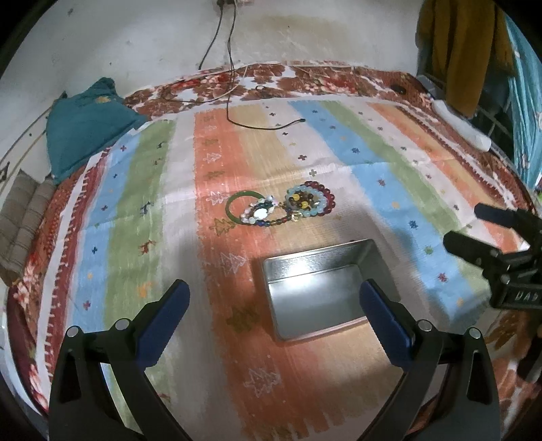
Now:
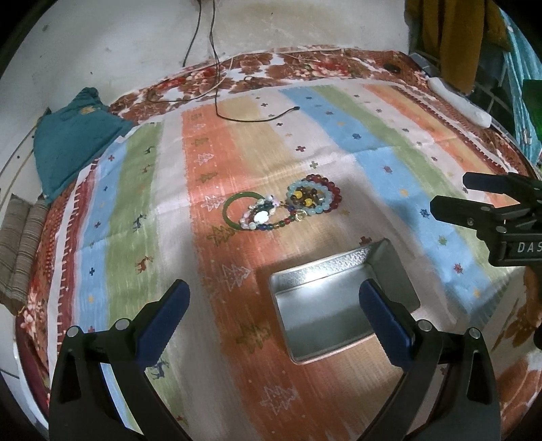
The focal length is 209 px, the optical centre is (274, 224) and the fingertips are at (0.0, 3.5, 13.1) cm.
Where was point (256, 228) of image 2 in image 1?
[255, 223]
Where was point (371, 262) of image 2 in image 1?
[357, 262]
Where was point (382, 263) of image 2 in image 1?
[368, 263]
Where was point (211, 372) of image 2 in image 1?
[200, 350]
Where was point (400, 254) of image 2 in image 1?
[386, 258]
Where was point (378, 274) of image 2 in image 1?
[364, 273]
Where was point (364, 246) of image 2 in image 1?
[351, 245]
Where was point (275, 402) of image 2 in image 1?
[258, 384]
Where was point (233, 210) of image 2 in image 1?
[235, 206]
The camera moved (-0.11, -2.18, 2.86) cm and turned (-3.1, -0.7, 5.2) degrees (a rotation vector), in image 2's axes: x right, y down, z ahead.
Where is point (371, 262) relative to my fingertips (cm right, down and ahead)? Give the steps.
In image 1: (357, 262)
Lens distortion: too large to triangulate
Estimated depth ~ 24.6 cm
Right of the camera ~ 12.5 cm
Down from the camera ~ 5.0 cm
Offset = (right, down, depth) - fingertips = (12.5, 5.0, 24.6) - (0.0, 3.5, 13.1) = (12.5, 1.5, 11.5) cm
Between the fingers? no
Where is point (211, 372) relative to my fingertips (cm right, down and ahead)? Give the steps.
In image 1: (200, 350)
Lens distortion: too large to triangulate
Estimated depth ~ 18.8 cm
Right of the camera ~ -7.3 cm
Down from the camera ~ 17.1 cm
Offset = (right, down, depth) - fingertips = (-7.3, 17.1, 18.8) - (0.0, 3.5, 13.1) = (-7.3, 13.6, 5.7) cm
Between the fingers? no
